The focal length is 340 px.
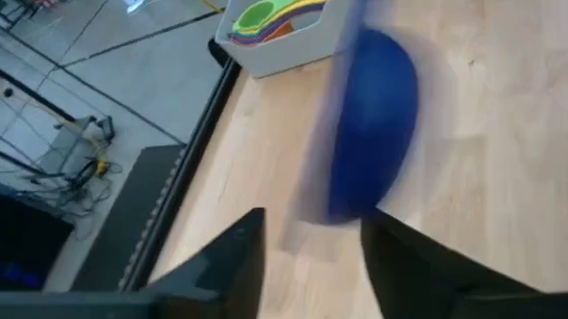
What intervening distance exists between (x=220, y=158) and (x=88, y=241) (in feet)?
6.214

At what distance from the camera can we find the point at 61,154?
2484 millimetres

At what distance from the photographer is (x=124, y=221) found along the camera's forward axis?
187.3 cm

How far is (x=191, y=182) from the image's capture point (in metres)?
0.460

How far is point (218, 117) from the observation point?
0.510m

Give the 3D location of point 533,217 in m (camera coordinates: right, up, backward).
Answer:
(0.183, -0.043, -0.244)

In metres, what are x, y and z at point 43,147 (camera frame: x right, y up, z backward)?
(-1.935, 0.101, -2.684)

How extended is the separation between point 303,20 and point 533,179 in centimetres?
33.6

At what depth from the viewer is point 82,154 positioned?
246.7 centimetres

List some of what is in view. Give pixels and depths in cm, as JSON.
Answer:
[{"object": "bowl", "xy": [375, 115], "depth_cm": 8.9}]

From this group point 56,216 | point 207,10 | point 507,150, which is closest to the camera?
point 507,150

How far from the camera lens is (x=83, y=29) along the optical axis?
4.691m

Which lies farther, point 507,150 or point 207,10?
point 207,10

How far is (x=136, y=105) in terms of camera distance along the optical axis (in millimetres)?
2636

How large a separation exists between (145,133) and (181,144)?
1.556ft

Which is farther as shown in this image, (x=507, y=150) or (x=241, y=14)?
(x=241, y=14)

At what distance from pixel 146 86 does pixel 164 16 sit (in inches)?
43.37

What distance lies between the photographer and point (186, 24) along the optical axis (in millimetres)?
3045
